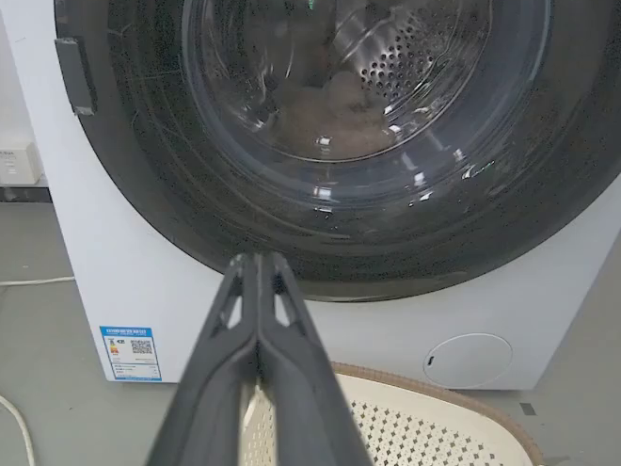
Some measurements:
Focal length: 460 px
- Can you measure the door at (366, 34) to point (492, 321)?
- 37.9 cm
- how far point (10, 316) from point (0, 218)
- 37.6 cm
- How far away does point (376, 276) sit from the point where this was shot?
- 47.9 cm
